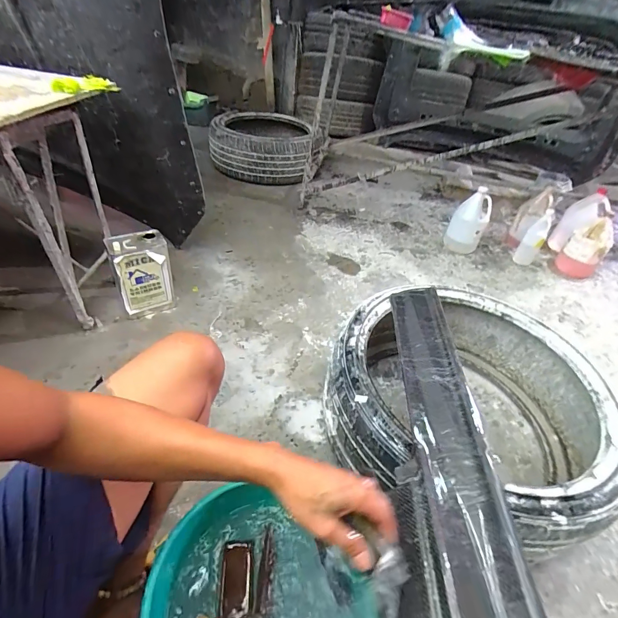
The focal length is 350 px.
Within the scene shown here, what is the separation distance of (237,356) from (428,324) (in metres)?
0.569

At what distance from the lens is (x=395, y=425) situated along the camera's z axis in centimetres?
64.4

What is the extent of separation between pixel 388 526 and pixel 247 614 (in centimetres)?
24.6

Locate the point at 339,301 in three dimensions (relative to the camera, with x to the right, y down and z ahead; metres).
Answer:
(0.112, -0.027, 1.315)

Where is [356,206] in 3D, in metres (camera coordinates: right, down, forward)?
(0.253, -0.548, 1.891)

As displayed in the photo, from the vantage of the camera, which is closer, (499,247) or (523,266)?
(523,266)

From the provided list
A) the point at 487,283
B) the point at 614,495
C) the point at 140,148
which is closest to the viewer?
the point at 614,495

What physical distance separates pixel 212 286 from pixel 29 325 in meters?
0.566

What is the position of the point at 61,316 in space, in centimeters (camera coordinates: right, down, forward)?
(-78.8, 2.3, 113.0)

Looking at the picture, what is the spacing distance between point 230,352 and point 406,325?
0.551m

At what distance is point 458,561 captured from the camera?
1.455ft

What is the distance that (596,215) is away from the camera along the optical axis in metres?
1.585

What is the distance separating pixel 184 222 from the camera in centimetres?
131.1

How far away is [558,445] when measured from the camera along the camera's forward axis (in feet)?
2.983

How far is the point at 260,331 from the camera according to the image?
3.767ft

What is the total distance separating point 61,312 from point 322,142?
1.576m

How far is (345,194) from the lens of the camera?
1938mm

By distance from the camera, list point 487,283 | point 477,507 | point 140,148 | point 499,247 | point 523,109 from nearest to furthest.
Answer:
point 477,507 → point 140,148 → point 487,283 → point 499,247 → point 523,109

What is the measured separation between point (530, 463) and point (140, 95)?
4.746ft

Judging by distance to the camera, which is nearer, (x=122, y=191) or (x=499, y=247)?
(x=122, y=191)

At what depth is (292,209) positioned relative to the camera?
6.036ft

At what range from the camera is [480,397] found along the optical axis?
1.035 meters

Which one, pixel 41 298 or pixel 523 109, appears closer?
pixel 41 298
